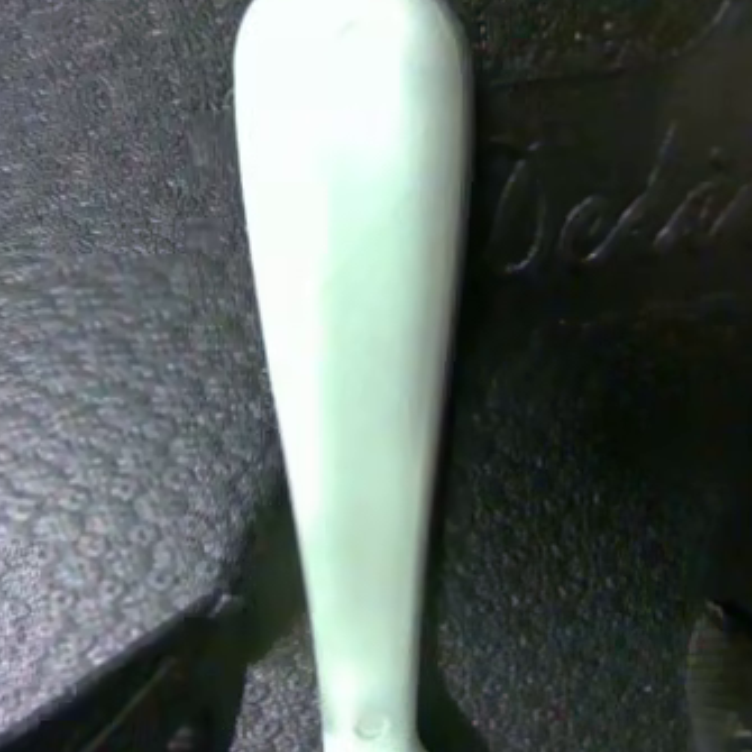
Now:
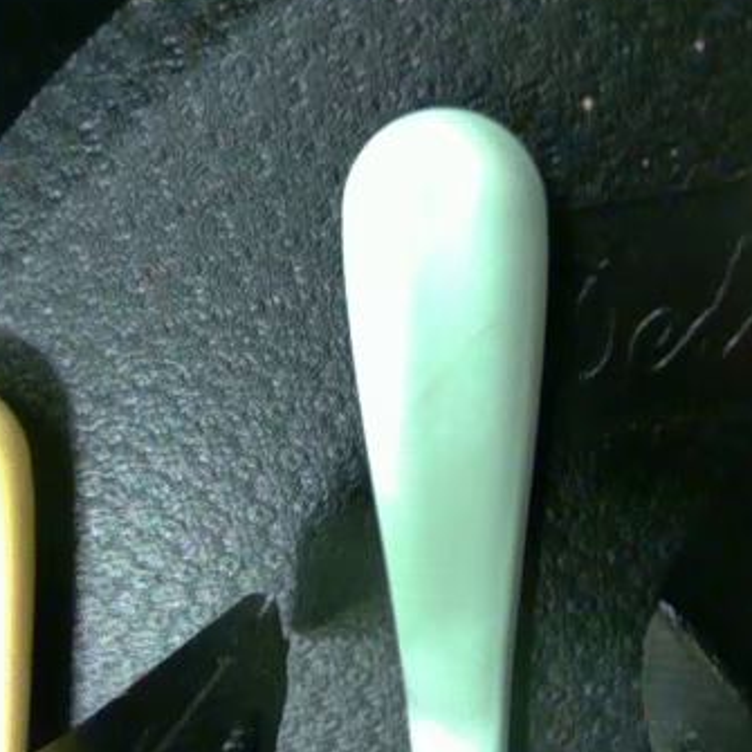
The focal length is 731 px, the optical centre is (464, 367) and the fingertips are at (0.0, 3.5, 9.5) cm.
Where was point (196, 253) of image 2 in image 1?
[72, 125]
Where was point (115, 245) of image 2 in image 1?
out of view
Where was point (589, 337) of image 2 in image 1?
[514, 225]
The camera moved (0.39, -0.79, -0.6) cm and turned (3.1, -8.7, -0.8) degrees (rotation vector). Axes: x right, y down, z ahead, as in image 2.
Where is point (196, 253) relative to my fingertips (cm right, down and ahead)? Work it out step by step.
Same point in image 1: (72, 125)
Lens distortion: small
Without the rotation = (72, 125) rotated by (-3.1, 8.7, 0.8) degrees = (213, 178)
Parallax in y = 178 - 253 = -75 px
Pixels from centre = 178 - 367 = -189 px
Depth = (focal length × move down - pixels from centre × move ahead) / parallax = (731 × (-0.79) - (-189) × (-0.6)) / (-75) = (-577.49 - 113.4) / (-75) = -690.89 / (-75) = 9.2 cm
Right of the camera = (x - centre x) × depth / focal length = (196 - 464) × 9.2 / 731 = -3.4 cm
Down from the camera = (y - centre y) × depth / focal length = (253 - 367) × 9.2 / 731 = -1.4 cm
From the fingertips = (right, down, depth) - fingertips = (-3.4, -1.4, 9.2) - (0.0, 3.5, 9.5) = (-3.4, -4.9, -0.3) cm
Between the fingers? no
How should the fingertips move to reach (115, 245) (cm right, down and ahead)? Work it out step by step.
Same point in image 1: out of view, so can't triangulate
Depth ≈ 9.2 cm
Right of the camera = (x - centre x) × depth / focal length = (115 - 464) × 9.2 / 731 = -4.4 cm
Down from the camera = (y - centre y) × depth / focal length = (245 - 367) × 9.2 / 731 = -1.5 cm
From the fingertips = (right, down, depth) - fingertips = (-4.4, -1.5, 9.2) - (0.0, 3.5, 9.5) = (-4.4, -5.0, -0.3) cm
Between the fingers? no
